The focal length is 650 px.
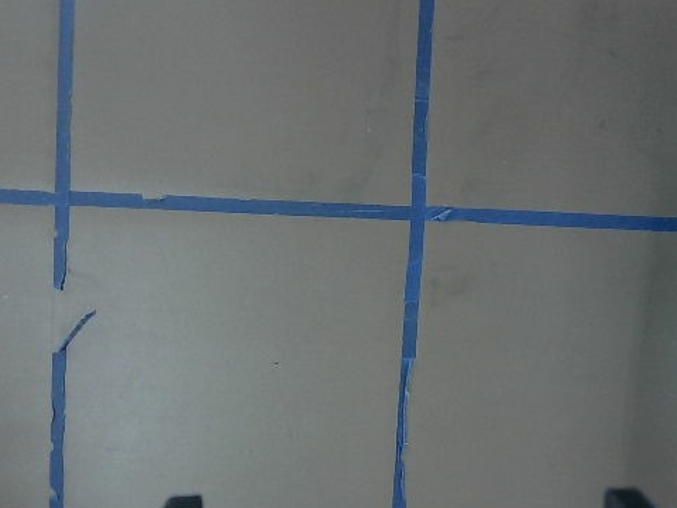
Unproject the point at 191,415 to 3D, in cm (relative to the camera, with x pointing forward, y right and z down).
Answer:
(46.4, -10.5, 11.5)

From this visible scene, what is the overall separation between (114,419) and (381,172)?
0.257 metres

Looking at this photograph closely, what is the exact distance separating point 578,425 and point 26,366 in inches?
15.54

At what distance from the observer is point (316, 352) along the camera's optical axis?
1.510 feet

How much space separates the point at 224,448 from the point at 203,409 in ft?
0.103

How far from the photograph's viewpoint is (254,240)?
45.6 centimetres

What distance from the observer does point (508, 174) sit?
0.450m

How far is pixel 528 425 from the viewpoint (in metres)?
0.461

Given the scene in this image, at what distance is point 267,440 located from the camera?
1.524 feet

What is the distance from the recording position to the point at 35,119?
0.454 m

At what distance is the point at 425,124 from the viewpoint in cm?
44.9

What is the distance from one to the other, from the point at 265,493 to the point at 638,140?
0.361 metres

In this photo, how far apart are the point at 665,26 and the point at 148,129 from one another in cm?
36.1

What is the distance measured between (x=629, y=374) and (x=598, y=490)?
0.087 m

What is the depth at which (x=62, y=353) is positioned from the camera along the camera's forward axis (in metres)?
0.463

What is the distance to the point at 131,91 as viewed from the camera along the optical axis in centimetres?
45.1

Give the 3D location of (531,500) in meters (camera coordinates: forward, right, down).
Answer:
(0.464, 0.139, 0.178)

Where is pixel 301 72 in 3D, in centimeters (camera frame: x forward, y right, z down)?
(44.9, -2.5, -12.4)
